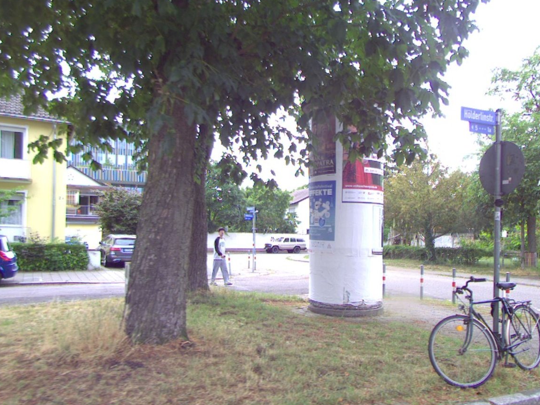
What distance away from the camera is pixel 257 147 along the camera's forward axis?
7343 millimetres

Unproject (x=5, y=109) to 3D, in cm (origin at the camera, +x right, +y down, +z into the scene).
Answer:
(-1201, -404, 2171)

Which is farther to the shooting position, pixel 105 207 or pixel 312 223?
pixel 105 207

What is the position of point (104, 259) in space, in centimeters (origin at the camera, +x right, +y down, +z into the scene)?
(-772, 259, 2163)

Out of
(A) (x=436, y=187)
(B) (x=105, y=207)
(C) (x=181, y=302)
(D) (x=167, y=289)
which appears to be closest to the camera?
(D) (x=167, y=289)

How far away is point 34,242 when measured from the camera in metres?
18.9

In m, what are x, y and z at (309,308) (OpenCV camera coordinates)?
(0.70, 1.82, 8.13)

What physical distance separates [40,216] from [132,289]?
1992 cm

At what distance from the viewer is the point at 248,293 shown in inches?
338

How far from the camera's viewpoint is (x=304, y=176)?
8953 millimetres

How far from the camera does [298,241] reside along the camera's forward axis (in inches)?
2090

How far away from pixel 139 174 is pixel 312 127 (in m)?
4.19

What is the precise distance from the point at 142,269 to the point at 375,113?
11.0ft

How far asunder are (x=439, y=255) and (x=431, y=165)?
5.31 metres

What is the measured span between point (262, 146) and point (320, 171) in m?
1.52

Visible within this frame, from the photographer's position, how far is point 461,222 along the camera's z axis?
24.6 metres

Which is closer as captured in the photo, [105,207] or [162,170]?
[162,170]

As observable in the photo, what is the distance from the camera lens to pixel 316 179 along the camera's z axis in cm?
854

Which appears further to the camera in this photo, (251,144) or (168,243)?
(251,144)

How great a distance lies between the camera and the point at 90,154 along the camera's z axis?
776 cm

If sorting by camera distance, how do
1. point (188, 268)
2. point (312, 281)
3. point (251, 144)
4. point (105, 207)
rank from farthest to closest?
point (105, 207), point (188, 268), point (312, 281), point (251, 144)

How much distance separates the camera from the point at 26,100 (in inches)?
271

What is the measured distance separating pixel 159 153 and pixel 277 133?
8.84 ft
